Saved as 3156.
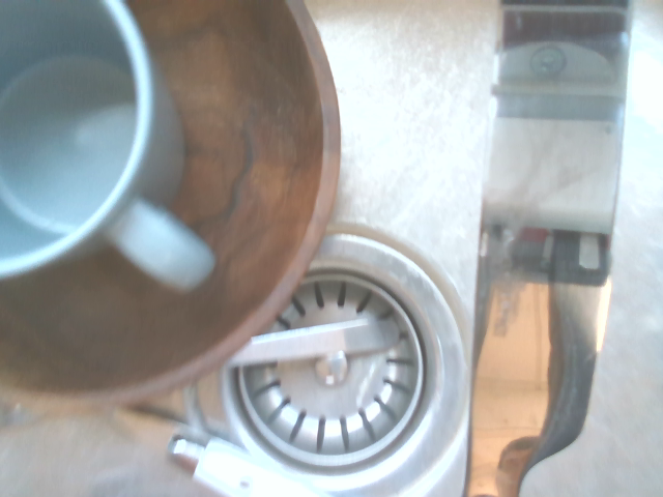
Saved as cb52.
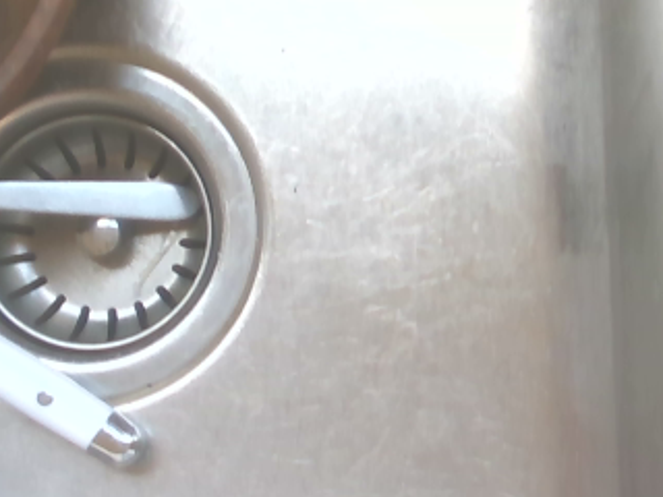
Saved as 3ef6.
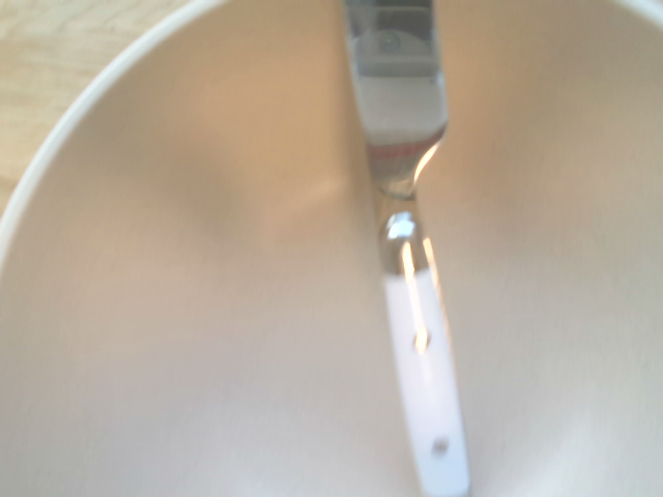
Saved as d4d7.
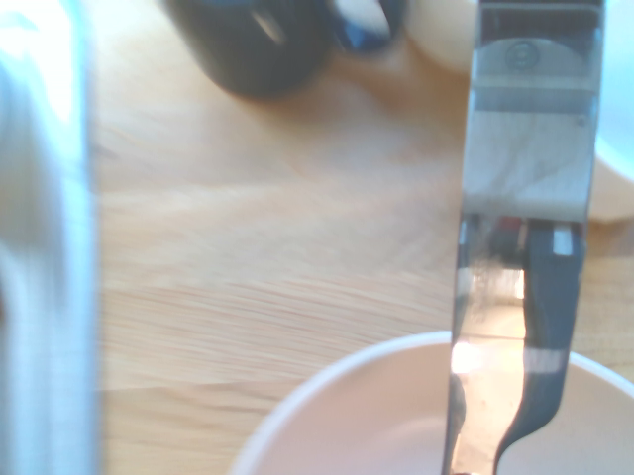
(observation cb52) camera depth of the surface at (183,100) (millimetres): 382
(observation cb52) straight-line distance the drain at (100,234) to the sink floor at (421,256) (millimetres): 98
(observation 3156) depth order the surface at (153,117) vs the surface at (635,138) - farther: surface at (635,138)
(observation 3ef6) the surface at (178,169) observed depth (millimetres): 175
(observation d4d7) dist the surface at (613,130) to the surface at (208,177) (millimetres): 209
